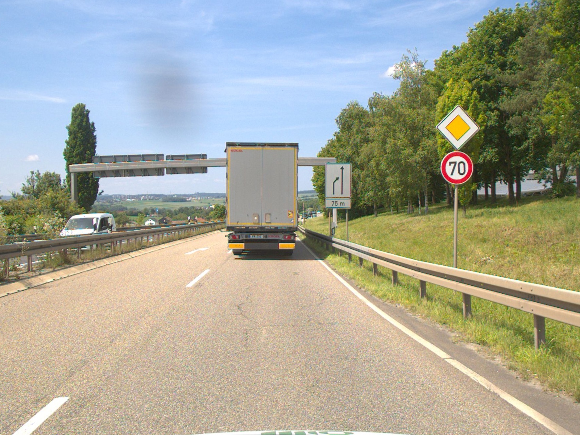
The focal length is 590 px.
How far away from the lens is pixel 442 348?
6.90 meters

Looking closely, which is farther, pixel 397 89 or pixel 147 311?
pixel 397 89

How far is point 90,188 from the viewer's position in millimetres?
59642

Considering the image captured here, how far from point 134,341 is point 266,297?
424 centimetres

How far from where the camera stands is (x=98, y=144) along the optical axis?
200 ft

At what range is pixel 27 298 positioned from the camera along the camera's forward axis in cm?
1095

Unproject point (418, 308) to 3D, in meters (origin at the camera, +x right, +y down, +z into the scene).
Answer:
(2.09, 1.41, 9.54)

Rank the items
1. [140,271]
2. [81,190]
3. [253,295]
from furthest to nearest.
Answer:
[81,190], [140,271], [253,295]

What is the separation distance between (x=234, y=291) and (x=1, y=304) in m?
4.33

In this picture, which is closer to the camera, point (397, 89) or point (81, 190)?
point (397, 89)

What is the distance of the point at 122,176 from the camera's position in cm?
5652

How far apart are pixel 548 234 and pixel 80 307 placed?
13271 millimetres

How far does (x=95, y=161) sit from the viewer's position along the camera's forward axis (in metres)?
56.7

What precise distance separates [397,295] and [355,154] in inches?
1859

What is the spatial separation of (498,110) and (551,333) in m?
33.8

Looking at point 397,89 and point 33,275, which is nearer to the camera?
point 33,275

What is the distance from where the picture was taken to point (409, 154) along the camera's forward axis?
3861 centimetres

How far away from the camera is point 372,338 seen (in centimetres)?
749

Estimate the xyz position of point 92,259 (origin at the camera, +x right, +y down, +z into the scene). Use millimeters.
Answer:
(-6277, 1274, 18484)

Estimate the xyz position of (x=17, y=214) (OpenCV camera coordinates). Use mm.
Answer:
(-24094, -277, 51188)

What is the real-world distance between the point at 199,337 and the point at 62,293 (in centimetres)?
548

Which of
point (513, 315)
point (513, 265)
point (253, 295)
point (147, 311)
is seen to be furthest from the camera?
point (513, 265)

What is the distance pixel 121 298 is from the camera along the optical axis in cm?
1081
